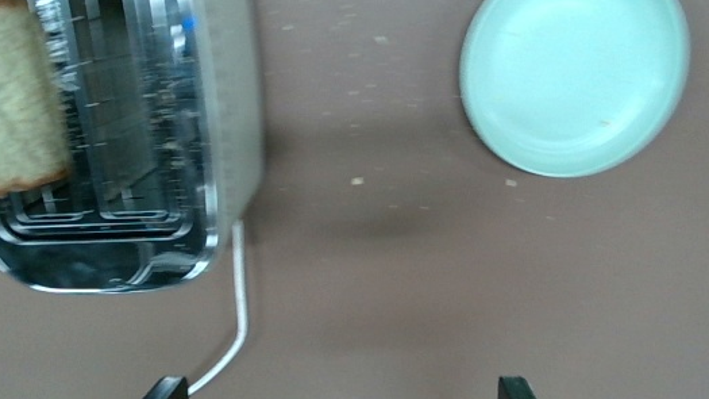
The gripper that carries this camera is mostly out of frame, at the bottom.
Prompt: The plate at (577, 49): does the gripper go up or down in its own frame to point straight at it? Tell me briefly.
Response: The gripper should go up.

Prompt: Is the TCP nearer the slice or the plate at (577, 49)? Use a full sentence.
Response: Comparing distances from the fingertips to the slice and to the plate at (577, 49), the shorter one belongs to the slice.

